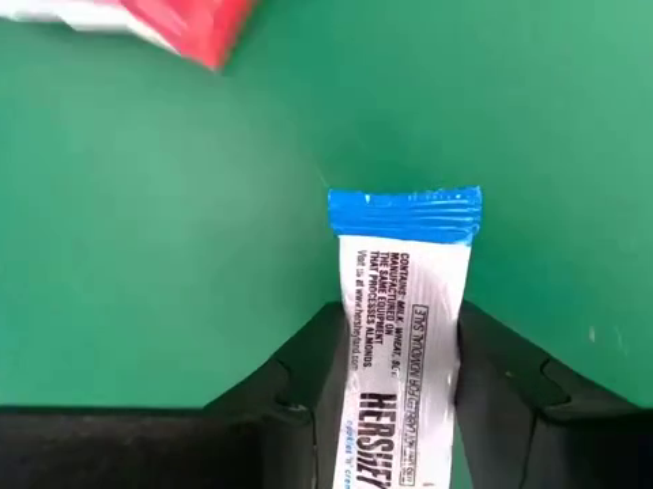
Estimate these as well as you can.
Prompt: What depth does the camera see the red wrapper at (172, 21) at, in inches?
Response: Roughly 4 in.

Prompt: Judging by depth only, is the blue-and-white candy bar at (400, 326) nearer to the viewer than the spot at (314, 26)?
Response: Yes.

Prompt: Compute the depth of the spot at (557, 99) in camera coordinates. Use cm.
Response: 12 cm or so.

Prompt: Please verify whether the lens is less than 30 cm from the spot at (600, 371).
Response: Yes.

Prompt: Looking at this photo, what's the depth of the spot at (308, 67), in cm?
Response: 12 cm from the camera.

